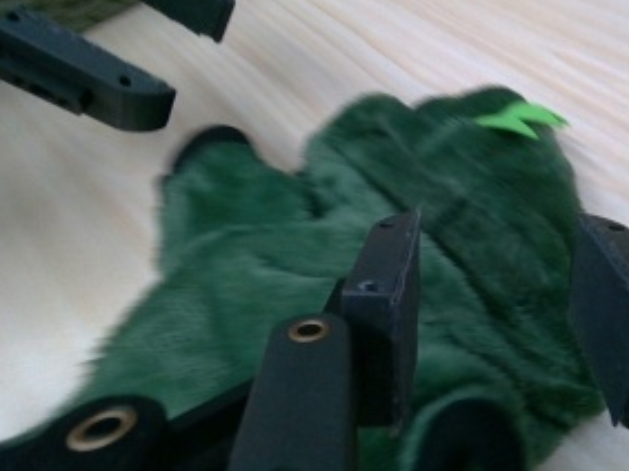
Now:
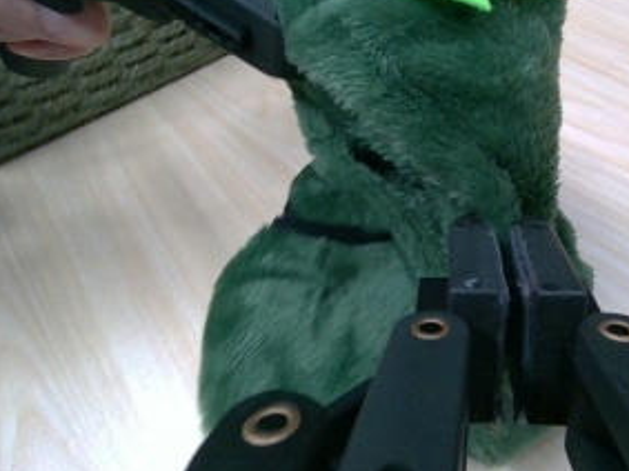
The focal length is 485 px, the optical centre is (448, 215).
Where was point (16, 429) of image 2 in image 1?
out of view
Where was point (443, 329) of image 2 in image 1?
on the gripper
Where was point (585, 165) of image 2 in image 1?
hidden
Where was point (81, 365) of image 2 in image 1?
out of view
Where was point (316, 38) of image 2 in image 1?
moved
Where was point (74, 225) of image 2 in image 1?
out of view
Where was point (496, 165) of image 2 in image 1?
moved
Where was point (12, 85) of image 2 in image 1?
out of view
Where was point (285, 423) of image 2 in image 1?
on the gripper
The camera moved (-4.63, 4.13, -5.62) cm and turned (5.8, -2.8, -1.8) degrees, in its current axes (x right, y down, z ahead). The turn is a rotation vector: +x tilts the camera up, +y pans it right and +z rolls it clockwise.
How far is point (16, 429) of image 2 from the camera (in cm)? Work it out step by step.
Same point in image 1: out of view, so can't triangulate
Depth by eye ≈ 20.0 cm
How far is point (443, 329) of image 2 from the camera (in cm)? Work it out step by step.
Same point in image 1: it moves with the camera, so can't triangulate
Depth by eye ≈ 6.8 cm
